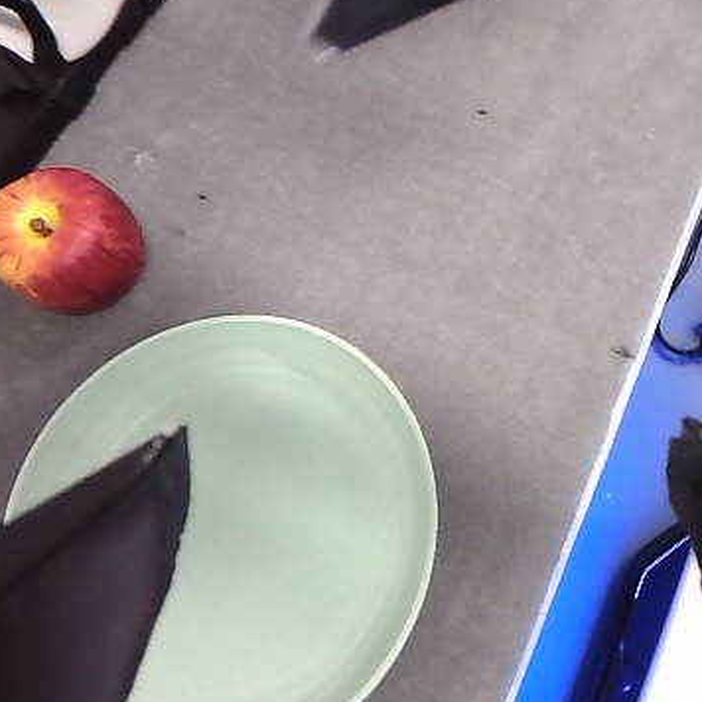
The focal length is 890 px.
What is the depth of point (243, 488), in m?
0.432
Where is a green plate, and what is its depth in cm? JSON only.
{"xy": [306, 557], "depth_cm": 41.5}
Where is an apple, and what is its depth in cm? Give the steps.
Position in the image: (60, 239)
Edge pixels: (28, 296), (99, 182)
Span in pixels = sqrt((99 - 28)**2 + (296 - 182)**2) = 134 px
Physical span ~ 6.5 cm
Depth = focal length * physical span / span in pixels = 890 * 6.5 / 134 = 43.2 cm
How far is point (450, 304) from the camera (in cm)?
46.9
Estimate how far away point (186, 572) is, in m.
0.418
